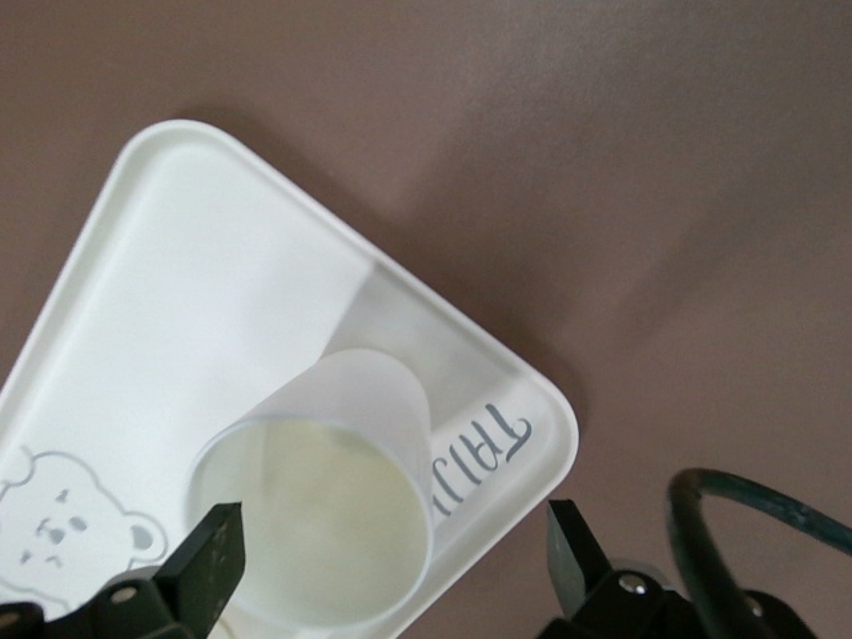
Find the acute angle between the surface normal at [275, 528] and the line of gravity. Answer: approx. 80°
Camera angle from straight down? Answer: approx. 18°
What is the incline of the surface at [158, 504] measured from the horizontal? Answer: approx. 1°
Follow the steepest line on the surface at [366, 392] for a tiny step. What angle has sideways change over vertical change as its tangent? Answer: approx. 8°
